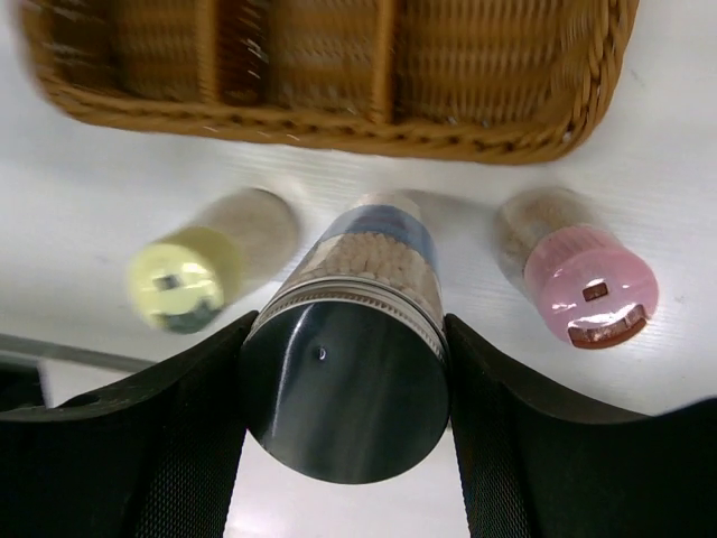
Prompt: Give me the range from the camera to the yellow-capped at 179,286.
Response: Maybe 20.5 centimetres.

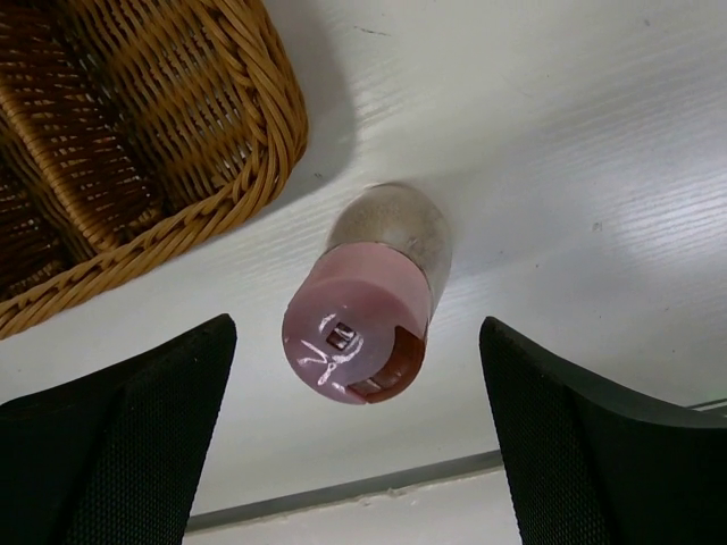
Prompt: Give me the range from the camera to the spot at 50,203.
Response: Maybe 25.4 centimetres.

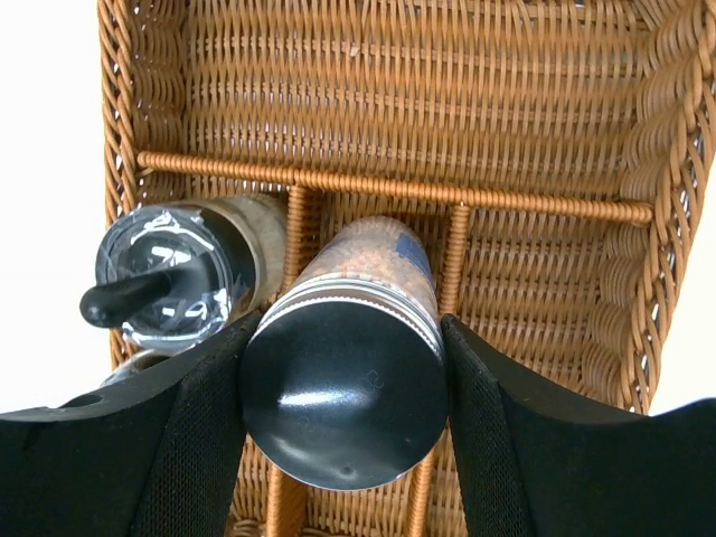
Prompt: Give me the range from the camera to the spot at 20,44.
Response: Maybe 28.7 centimetres.

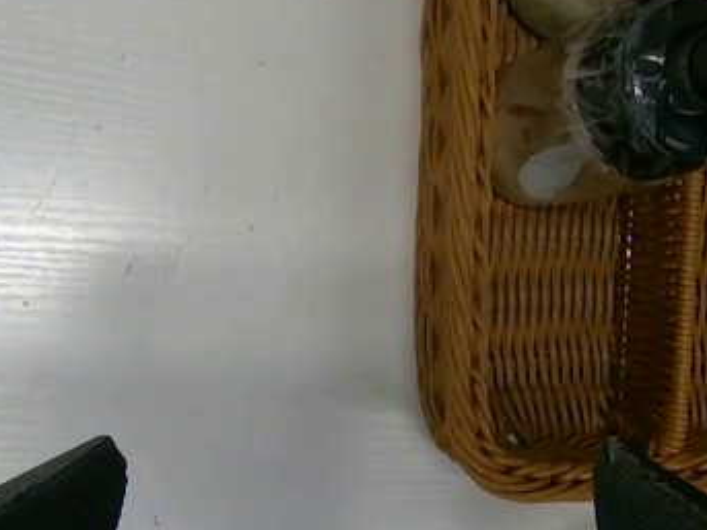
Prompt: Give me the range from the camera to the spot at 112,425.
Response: Maybe 31.8 centimetres.

